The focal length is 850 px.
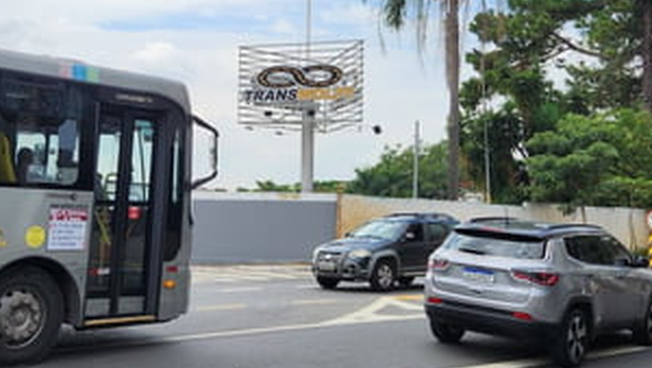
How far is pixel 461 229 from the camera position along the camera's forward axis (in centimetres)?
1118

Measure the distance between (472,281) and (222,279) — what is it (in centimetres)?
1120

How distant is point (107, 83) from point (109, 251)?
1.88 metres

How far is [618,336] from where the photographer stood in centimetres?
1319

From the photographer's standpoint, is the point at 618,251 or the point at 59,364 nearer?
the point at 59,364

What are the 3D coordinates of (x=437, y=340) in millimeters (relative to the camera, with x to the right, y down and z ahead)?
(1464, 2068, 11545)

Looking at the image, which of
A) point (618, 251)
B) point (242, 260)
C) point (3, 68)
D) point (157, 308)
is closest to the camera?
point (3, 68)

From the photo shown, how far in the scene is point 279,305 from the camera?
1483cm

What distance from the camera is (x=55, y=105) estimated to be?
348 inches

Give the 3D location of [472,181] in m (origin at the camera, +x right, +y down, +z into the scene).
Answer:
(7.42, -0.13, 44.37)

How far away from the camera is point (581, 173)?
1432 inches

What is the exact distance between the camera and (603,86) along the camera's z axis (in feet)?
170

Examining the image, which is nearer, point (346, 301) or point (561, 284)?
point (561, 284)

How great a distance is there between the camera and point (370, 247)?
18.7 m

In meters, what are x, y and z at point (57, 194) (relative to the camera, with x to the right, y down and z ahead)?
(-2.83, 0.12, 8.83)

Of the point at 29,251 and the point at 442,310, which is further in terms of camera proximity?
the point at 442,310

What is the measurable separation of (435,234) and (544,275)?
10.3 meters

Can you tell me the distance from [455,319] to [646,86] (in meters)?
34.8

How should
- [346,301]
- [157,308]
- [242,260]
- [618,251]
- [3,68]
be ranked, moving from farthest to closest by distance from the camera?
[242,260] → [346,301] → [618,251] → [157,308] → [3,68]

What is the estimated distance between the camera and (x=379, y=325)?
12839mm

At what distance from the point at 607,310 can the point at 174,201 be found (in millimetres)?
5595

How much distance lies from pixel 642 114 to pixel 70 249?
35.5 m

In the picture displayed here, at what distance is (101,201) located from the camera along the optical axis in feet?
30.6
